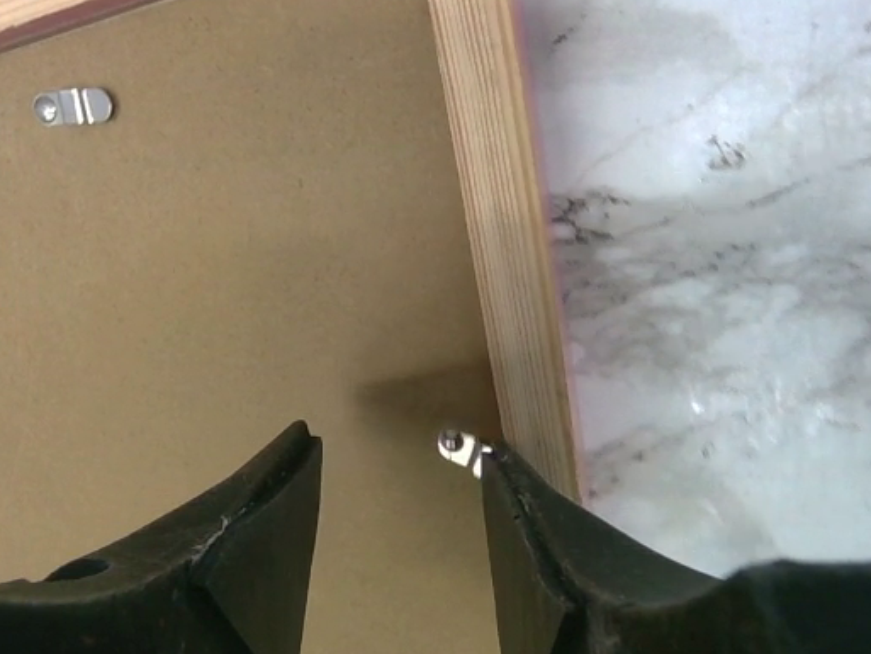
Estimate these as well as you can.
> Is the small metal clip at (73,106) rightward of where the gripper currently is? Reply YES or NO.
NO.
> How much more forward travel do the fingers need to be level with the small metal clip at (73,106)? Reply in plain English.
In the gripper's forward direction, the gap from the tips to the small metal clip at (73,106) measures 0.075 metres.
